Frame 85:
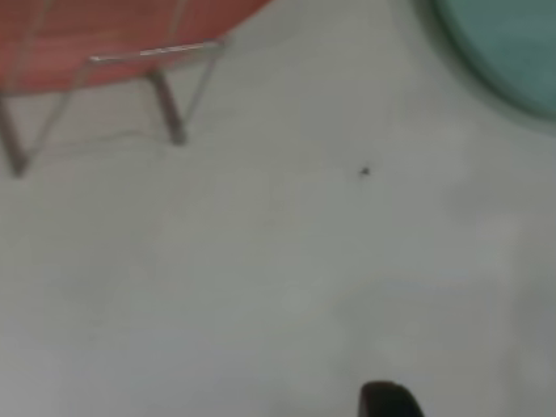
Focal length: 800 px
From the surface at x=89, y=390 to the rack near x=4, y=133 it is 13.0 centimetres.
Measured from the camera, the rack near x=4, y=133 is 38.5 centimetres away.
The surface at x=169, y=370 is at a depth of 38.2 centimetres.
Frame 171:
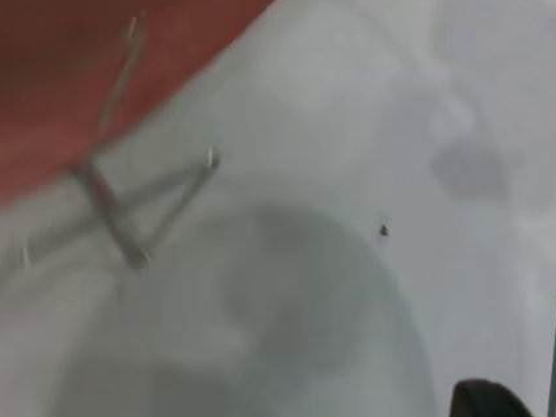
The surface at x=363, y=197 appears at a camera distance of 34.8 centimetres.
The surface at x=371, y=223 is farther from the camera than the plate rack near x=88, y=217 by 5.9 centimetres.
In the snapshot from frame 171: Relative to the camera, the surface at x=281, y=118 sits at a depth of 34.1 centimetres.
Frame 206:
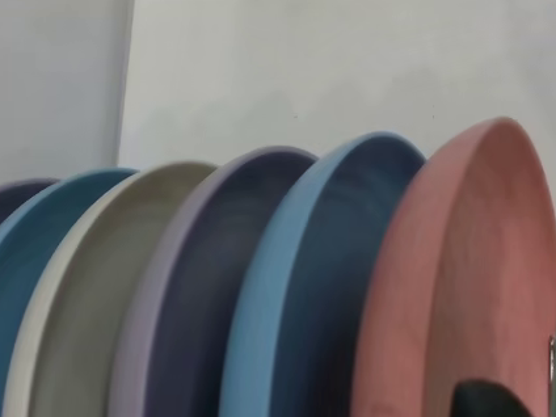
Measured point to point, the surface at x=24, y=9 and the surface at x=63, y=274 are 34.1 centimetres apart.
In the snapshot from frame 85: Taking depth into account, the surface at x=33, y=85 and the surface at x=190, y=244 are 10.8 centimetres apart.
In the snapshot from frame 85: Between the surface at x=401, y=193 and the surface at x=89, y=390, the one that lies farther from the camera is the surface at x=401, y=193.
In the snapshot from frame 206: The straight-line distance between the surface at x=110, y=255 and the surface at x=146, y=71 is 26.5 centimetres.
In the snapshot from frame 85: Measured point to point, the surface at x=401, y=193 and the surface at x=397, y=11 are 11.9 centimetres apart.
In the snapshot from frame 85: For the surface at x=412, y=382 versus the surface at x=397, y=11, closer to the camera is the surface at x=412, y=382.
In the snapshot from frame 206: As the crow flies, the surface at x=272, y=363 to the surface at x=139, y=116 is 32.2 centimetres.
